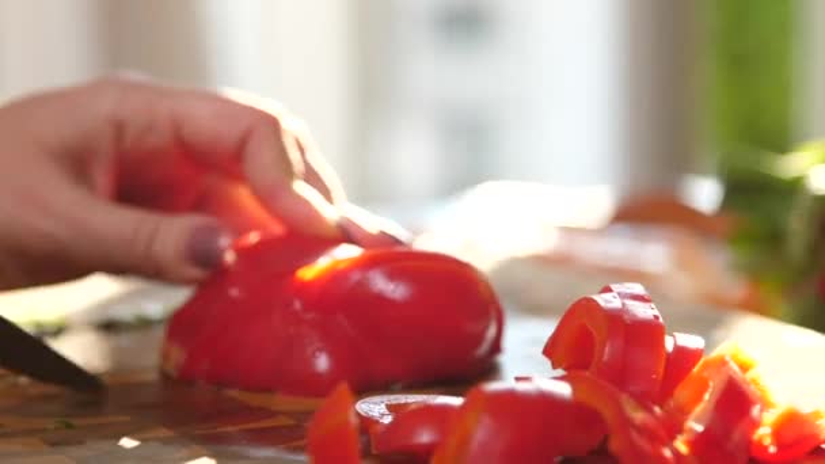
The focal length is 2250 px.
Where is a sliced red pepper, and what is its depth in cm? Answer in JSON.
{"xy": [612, 342], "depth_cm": 51.6}
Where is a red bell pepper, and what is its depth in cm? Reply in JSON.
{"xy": [334, 318], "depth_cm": 59.5}
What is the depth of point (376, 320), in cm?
59.7
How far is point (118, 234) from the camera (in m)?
0.642
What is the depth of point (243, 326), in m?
0.601
